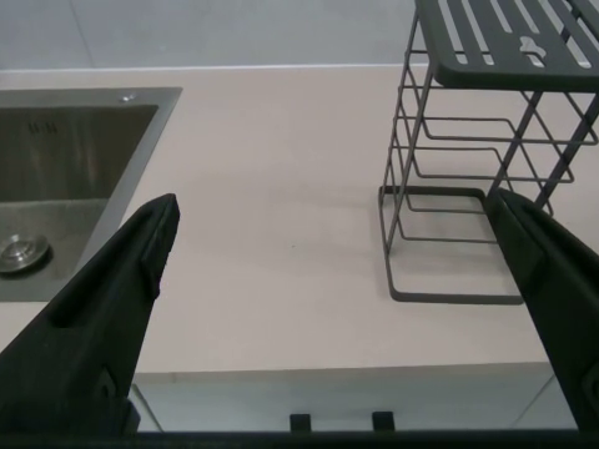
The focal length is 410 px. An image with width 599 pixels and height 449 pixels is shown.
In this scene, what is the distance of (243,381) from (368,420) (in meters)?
0.128

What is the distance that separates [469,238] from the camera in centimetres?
37.3

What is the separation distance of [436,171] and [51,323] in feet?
1.428

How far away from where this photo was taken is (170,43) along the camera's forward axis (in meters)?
0.686

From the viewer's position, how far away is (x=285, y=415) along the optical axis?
0.336 m

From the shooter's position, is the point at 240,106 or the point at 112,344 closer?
the point at 112,344

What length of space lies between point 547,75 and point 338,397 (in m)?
0.255

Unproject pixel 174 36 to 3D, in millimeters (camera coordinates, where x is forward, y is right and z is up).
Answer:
(679, -209, 312)

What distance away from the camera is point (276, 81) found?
643 millimetres

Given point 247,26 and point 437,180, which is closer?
point 437,180

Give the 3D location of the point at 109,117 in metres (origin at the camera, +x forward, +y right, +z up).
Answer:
(0.605, -0.282, 0.158)

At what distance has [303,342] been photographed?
0.983ft

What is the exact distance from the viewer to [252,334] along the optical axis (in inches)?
12.03

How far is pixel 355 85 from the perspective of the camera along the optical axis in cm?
62.6

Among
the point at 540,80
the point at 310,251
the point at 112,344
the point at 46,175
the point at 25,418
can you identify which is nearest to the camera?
the point at 25,418

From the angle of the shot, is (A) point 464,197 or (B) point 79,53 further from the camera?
(B) point 79,53

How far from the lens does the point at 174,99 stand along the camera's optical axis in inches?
23.67

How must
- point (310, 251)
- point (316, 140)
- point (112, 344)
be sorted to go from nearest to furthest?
point (112, 344)
point (310, 251)
point (316, 140)

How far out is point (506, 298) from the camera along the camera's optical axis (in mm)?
321

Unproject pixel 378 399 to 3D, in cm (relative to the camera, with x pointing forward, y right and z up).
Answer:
(31.6, 6.2, -13.8)

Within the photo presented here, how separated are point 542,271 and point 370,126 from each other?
456 millimetres

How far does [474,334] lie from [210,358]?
0.197m

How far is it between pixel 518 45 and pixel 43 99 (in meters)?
0.644
